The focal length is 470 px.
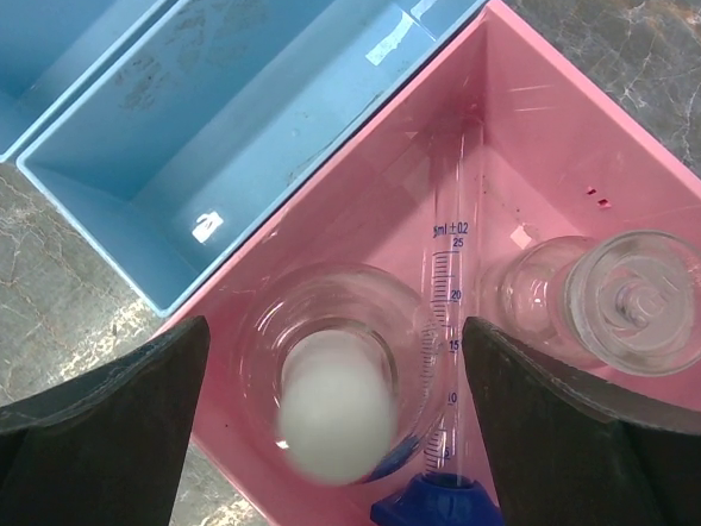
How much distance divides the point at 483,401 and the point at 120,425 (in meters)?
0.092

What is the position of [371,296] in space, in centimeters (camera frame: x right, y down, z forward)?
(0.7, 1.2, 16.3)

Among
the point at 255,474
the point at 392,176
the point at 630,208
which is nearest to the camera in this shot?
the point at 255,474

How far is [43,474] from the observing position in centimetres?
6.6

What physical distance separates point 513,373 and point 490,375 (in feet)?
0.056

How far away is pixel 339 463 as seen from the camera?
10.8 centimetres

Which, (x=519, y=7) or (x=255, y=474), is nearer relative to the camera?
(x=255, y=474)

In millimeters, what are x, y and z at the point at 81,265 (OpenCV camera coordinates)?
(-131, 1, 222)

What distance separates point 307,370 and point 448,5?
6.52 inches

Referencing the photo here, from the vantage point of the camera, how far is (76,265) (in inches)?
8.75

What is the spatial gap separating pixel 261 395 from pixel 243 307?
32mm

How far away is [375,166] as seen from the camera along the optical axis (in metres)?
0.184

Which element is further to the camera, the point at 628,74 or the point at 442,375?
the point at 628,74

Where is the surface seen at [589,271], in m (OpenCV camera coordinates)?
(0.065, 0.002, 0.128)

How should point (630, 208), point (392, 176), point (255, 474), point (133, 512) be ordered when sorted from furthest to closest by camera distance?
1. point (392, 176)
2. point (630, 208)
3. point (255, 474)
4. point (133, 512)

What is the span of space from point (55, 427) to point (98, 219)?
115 mm

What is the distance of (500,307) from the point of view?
0.189 m

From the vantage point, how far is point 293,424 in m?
0.109

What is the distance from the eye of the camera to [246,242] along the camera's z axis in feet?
0.480

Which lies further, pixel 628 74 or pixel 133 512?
pixel 628 74

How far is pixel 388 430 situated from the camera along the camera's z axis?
11.4cm

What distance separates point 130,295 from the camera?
220 millimetres

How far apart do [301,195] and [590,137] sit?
0.099m
